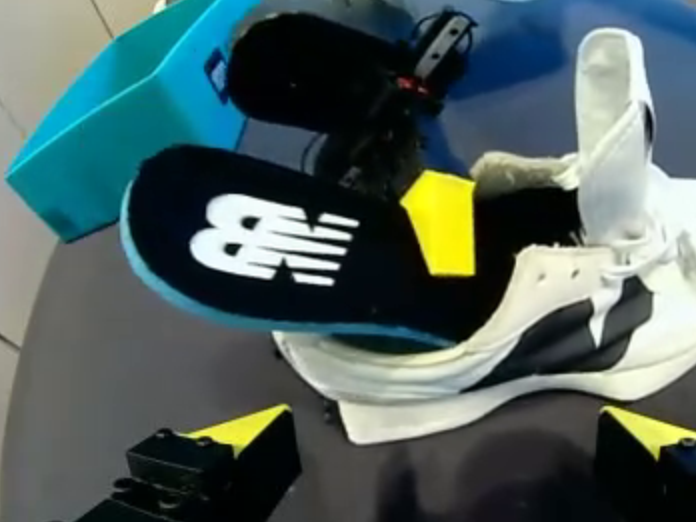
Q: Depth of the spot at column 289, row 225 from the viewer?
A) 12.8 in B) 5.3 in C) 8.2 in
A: B) 5.3 in
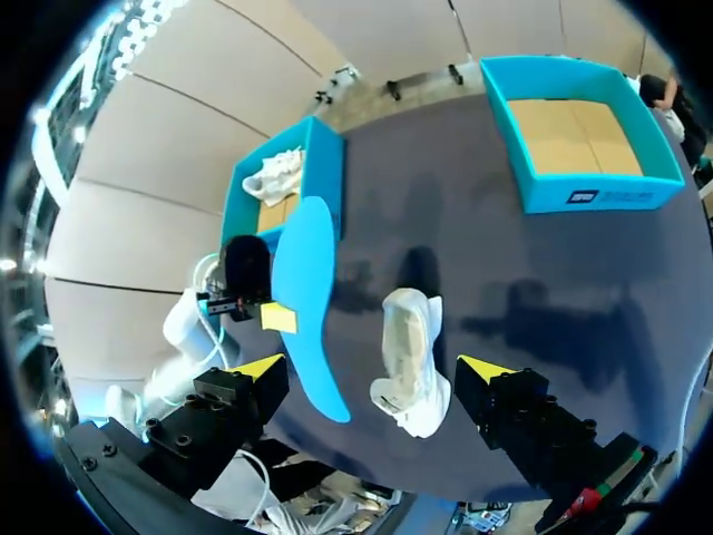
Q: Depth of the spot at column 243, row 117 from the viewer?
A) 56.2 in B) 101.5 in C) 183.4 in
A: A) 56.2 in
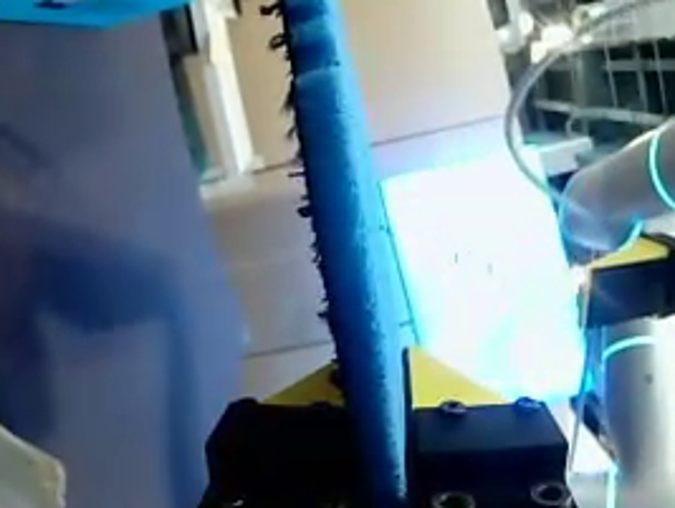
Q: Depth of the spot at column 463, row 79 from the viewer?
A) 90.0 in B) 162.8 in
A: A) 90.0 in
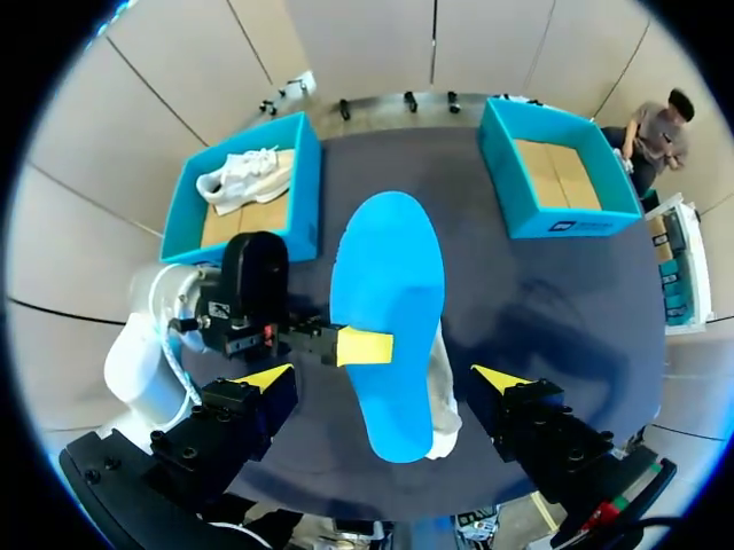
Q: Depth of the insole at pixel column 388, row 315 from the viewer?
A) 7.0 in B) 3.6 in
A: A) 7.0 in
